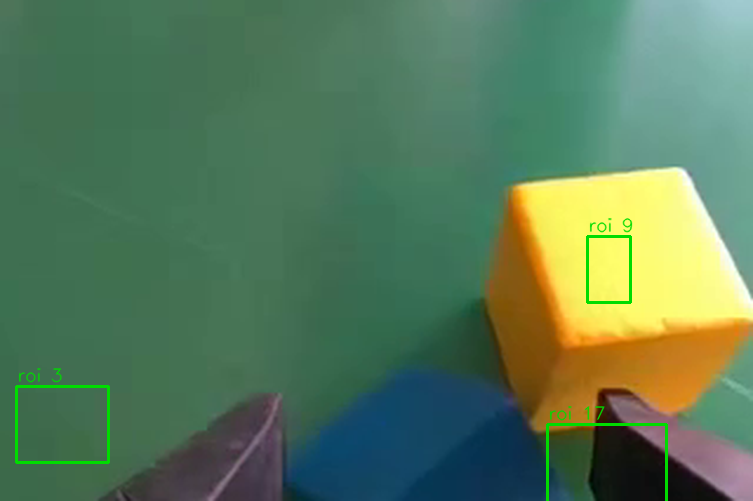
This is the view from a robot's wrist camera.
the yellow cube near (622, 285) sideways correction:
right 2.3 centimeters
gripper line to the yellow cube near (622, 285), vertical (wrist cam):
up 1.9 centimeters
